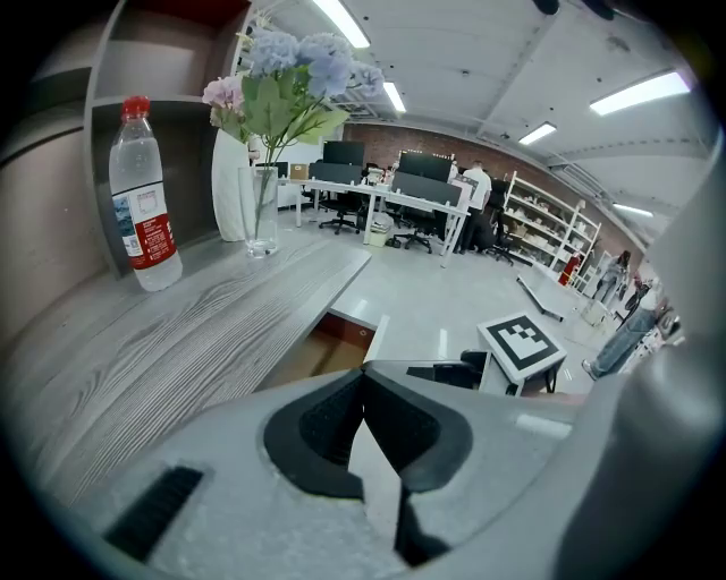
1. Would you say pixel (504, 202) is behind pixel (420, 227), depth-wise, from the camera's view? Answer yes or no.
yes
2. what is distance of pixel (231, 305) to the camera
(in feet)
0.5 feet
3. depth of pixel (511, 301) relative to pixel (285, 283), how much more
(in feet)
5.2 feet
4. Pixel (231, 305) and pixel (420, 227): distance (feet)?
8.6 feet
